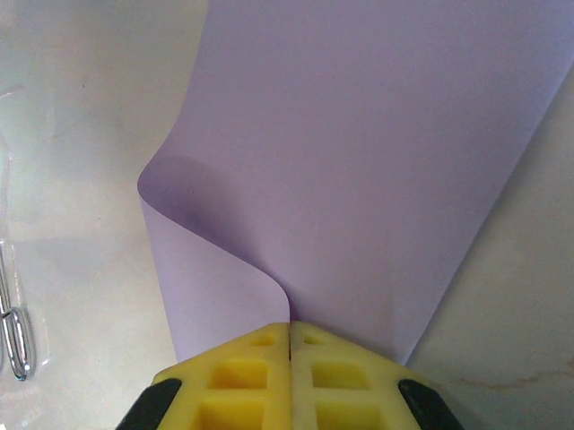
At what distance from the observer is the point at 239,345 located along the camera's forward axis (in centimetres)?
7.7

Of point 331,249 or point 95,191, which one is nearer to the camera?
point 331,249

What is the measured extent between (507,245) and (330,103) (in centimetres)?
5.0

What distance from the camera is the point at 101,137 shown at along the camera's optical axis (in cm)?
15.5

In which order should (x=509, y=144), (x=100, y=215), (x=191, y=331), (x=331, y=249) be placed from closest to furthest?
(x=509, y=144), (x=331, y=249), (x=191, y=331), (x=100, y=215)

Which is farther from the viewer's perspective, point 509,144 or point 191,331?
point 191,331

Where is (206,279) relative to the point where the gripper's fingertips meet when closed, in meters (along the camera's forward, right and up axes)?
(0.018, -0.026, 0.013)

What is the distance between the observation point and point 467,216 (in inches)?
2.73

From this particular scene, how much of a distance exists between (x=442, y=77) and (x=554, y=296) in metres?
0.046

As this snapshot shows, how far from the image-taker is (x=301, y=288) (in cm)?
9.2

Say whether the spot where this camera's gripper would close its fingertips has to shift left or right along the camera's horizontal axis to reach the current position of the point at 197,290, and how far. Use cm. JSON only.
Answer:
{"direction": "left", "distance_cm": 3.0}

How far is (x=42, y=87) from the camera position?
193mm

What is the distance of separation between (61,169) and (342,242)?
16.6 cm

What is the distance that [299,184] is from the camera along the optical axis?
9.2 cm

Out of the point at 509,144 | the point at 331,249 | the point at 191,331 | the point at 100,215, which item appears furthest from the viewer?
the point at 100,215

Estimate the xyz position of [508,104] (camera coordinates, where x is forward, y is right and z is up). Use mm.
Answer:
(64, 41, 20)

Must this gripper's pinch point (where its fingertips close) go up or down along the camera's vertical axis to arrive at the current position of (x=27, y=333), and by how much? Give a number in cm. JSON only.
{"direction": "down", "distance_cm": 4.3}

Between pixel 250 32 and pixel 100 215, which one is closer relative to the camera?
pixel 250 32

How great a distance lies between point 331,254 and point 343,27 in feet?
0.180

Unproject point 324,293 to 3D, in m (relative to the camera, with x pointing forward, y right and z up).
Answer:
(0.089, 0.010, -0.020)

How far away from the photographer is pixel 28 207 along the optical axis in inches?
8.43

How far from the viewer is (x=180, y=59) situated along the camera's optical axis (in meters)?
0.120

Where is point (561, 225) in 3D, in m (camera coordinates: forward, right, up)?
(0.060, 0.048, -0.002)

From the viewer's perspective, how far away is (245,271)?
102 mm

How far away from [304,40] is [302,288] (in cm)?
6.4

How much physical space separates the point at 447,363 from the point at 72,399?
0.201 metres

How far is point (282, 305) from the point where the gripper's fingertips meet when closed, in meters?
0.010
